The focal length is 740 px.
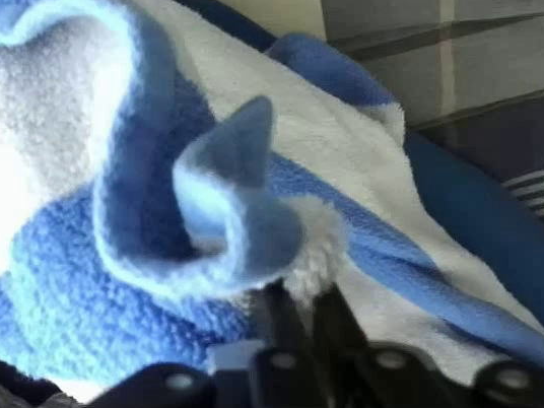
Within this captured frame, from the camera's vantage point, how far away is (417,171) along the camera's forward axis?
548 millimetres

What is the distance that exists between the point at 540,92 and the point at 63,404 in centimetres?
41.8

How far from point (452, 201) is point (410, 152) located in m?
0.05

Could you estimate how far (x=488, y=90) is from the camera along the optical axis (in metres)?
0.57

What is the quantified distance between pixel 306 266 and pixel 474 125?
17.54 inches

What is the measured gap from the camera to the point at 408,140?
0.55 meters

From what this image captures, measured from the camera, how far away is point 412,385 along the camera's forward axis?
12.2 centimetres

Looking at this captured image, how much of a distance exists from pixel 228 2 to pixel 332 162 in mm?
131

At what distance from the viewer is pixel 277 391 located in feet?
0.38

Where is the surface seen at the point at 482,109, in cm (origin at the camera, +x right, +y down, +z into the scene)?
(15.0, -6.8, 57.3)

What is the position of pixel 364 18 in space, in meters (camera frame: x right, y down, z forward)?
(0.059, -0.122, 0.514)

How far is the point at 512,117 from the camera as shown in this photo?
1.914 feet

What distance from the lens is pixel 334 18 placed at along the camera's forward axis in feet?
1.67

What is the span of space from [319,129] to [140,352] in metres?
0.28

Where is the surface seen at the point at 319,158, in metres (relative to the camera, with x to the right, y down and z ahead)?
(0.025, -0.025, 0.430)

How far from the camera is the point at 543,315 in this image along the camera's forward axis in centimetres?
61.9

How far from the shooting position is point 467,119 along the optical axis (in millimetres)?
573

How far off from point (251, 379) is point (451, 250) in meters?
0.40
